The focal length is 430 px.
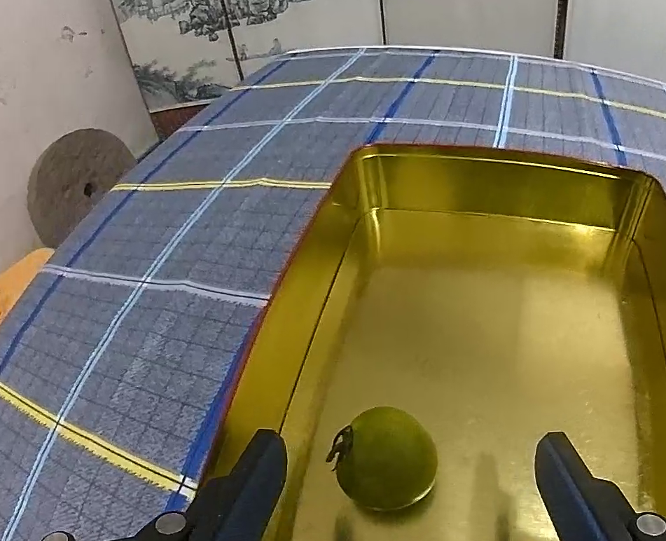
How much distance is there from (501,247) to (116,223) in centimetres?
30.5

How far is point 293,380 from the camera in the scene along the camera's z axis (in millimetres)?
184

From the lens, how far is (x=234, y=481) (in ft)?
0.280

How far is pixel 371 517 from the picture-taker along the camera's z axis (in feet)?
0.471

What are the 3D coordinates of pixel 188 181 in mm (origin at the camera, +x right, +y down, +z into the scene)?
(-129, -79, 361)

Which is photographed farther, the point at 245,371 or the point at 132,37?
the point at 132,37

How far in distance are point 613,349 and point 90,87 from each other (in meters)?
1.720

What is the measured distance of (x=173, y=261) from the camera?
28.2cm

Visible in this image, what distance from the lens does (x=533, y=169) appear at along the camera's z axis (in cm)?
21.5

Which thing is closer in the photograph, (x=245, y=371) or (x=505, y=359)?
(x=245, y=371)

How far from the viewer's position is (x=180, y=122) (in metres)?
1.546

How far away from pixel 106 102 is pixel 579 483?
1768 millimetres

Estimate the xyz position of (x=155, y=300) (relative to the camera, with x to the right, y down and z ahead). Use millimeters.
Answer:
(-113, 16, 258)

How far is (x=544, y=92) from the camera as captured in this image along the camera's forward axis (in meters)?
0.386

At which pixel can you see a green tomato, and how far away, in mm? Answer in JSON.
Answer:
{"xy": [388, 458], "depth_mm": 130}

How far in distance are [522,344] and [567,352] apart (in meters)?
0.023

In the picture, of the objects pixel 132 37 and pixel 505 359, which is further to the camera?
pixel 132 37

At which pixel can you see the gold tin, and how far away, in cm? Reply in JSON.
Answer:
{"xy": [653, 241], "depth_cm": 19.2}

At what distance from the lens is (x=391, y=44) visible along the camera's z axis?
103.6 centimetres
